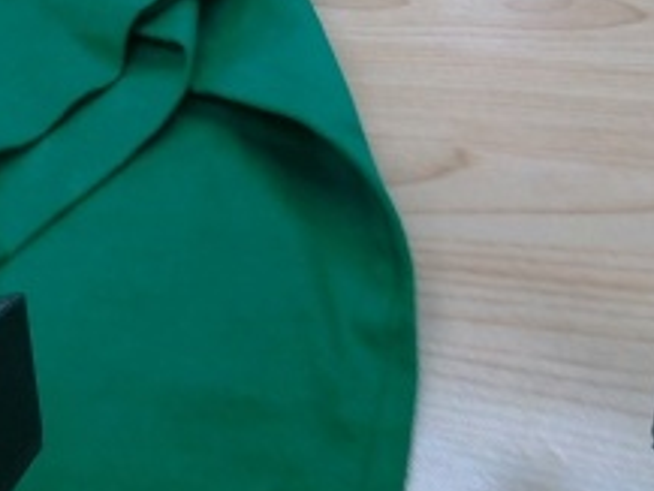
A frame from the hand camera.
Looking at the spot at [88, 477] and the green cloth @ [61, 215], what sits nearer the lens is the spot at [88, 477].
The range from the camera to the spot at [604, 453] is 12.2 cm.
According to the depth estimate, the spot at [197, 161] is 15.9 cm from the camera.
